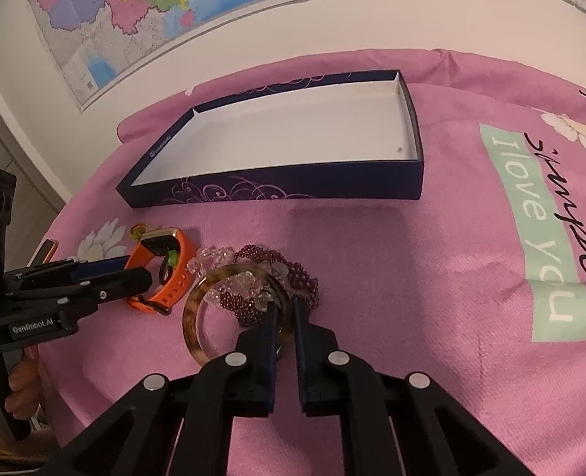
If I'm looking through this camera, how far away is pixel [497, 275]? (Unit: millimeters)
108 mm or so.
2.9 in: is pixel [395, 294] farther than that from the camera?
yes
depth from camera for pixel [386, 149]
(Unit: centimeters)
Maybe 19.6 cm.
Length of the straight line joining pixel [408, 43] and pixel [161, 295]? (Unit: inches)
Around 15.9 in.
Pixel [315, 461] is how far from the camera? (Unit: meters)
0.082 m, roughly.
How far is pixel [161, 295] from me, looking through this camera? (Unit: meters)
The depth is 0.148 m.
